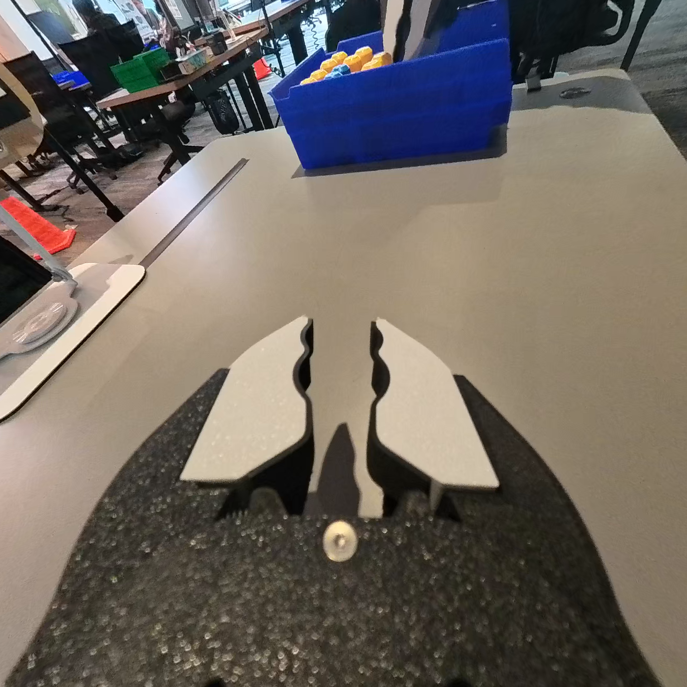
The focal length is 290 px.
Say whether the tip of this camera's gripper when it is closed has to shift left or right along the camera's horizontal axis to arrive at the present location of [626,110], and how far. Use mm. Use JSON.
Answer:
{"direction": "right", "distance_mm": 340}

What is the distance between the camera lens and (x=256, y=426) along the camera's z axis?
0.074 metres

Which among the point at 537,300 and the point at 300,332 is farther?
the point at 537,300

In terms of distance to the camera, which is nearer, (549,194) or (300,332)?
(300,332)

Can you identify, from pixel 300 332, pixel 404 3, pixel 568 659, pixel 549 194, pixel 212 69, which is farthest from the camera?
pixel 212 69

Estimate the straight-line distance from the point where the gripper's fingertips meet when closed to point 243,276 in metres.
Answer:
0.223

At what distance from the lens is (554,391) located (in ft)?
0.581

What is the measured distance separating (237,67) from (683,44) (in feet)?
10.263

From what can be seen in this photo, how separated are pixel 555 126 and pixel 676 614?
472mm

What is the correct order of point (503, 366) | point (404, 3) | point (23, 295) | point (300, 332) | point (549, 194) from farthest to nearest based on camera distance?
point (23, 295)
point (404, 3)
point (549, 194)
point (503, 366)
point (300, 332)

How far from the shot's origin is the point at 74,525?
19.7 cm

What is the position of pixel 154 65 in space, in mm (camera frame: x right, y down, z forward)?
(-1115, -1638, 1699)

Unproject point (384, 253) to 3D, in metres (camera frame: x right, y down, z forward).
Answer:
(0.041, -0.092, 0.292)

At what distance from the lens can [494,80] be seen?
30.5 cm

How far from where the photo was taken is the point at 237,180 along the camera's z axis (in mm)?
495

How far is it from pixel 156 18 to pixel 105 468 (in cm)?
641.4

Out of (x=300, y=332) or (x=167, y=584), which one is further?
(x=300, y=332)

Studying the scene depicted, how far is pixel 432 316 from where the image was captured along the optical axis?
23.1 centimetres

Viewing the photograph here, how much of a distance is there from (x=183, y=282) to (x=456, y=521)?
1.229ft

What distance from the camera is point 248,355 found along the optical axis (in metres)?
0.099

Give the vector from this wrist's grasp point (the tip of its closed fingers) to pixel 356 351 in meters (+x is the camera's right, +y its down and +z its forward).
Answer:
(0.011, 0.016, 0.085)

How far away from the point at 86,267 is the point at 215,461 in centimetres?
51.8

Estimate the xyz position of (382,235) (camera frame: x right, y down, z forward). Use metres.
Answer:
(0.042, -0.117, 0.311)

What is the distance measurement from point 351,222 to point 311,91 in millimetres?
177

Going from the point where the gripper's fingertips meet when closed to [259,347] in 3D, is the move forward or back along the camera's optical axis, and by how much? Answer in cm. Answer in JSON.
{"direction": "back", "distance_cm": 4.0}

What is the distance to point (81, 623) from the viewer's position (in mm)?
43

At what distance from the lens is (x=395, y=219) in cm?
32.3
